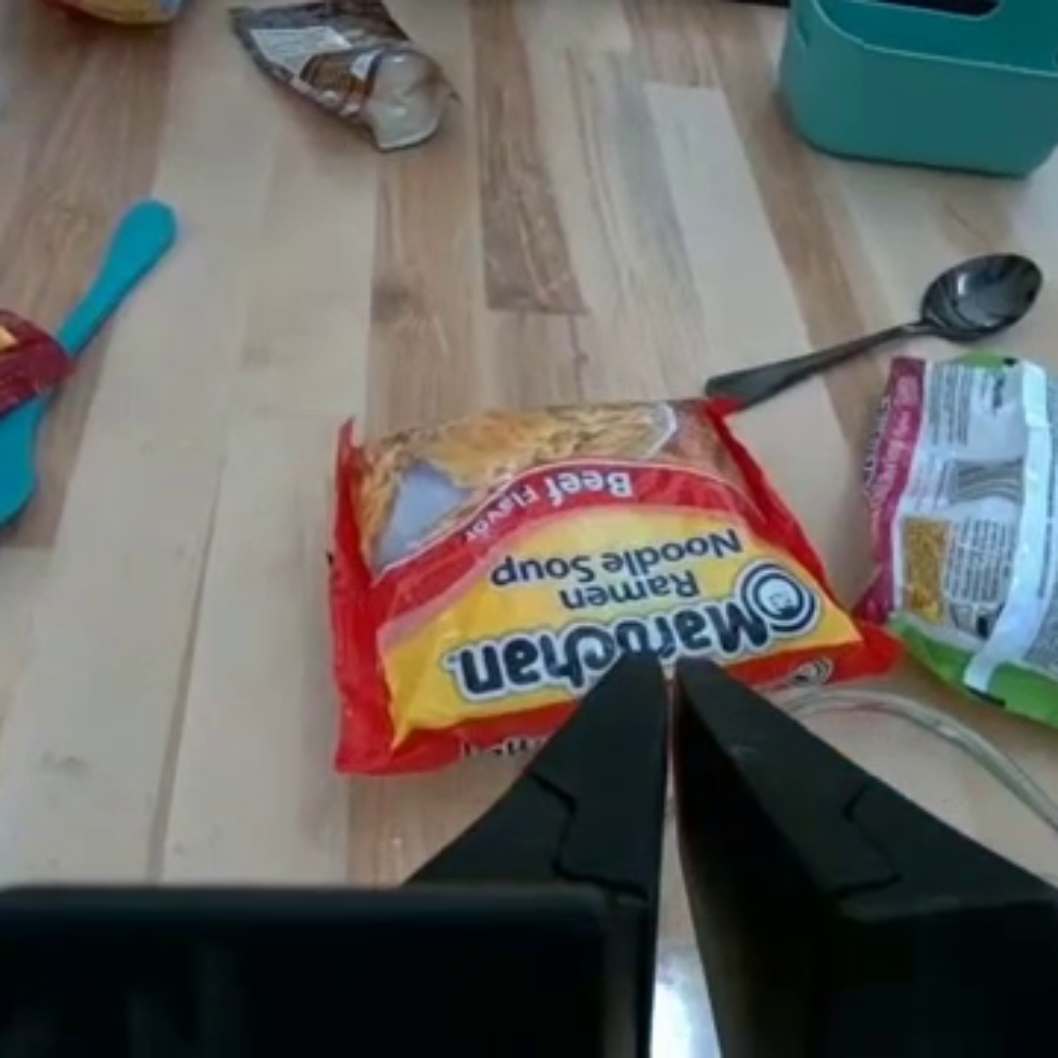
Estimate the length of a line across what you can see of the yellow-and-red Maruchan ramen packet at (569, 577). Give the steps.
True size ≈ 13.7 cm
Opposite edges: (334, 603), (813, 552)
Size in the image = √((813 − 334)² + (603 − 552)²) = 482 px
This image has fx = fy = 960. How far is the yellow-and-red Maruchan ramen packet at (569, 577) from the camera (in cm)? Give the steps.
Distance = focal length × true size / size in the image = 960 × 13.7 / 482 = 27.3 cm
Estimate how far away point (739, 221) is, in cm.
43.1
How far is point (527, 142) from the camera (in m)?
0.441
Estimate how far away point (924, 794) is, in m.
0.276
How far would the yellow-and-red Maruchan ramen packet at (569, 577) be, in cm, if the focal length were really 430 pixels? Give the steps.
Distance = focal length × true size / size in the image = 430 × 13.7 / 482 = 12.2 cm
